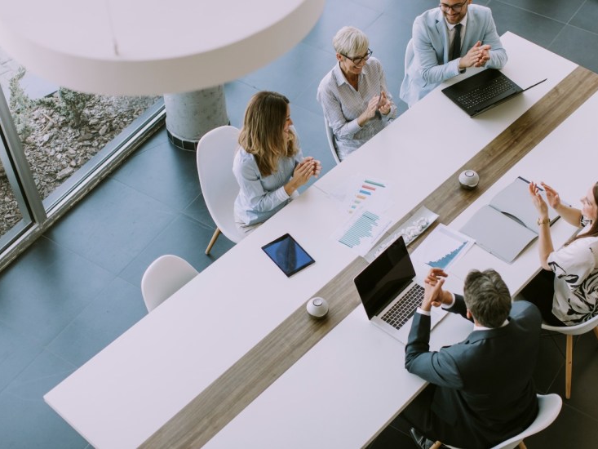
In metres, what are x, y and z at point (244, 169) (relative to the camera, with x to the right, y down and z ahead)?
(-0.29, -0.30, 3.73)

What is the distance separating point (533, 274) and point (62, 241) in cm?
305

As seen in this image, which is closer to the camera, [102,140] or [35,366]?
[35,366]

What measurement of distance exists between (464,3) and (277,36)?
10.1 ft

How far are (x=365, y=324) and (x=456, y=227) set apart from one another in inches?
31.5

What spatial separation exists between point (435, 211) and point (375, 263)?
0.70m

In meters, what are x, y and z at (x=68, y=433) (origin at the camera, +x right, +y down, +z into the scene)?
(-1.28, 1.17, 3.88)

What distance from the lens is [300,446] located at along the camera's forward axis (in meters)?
2.92

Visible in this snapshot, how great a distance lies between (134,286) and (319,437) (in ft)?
6.54

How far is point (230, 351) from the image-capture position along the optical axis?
126 inches

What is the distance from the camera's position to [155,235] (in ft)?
15.6

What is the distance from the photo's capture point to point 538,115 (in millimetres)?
4227

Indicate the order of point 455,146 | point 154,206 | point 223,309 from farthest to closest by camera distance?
1. point 154,206
2. point 455,146
3. point 223,309

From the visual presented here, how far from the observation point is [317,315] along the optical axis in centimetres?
329

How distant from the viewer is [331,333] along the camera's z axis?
3.28m

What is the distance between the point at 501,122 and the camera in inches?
165

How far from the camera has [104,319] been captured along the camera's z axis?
435 centimetres

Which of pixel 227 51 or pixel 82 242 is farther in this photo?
pixel 82 242

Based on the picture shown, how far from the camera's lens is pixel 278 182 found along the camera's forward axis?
3943 millimetres

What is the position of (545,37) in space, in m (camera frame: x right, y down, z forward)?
(2.14, -1.63, 6.06)

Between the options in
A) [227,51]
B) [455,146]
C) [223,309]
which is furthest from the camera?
[455,146]

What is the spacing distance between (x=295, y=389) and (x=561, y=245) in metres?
1.62
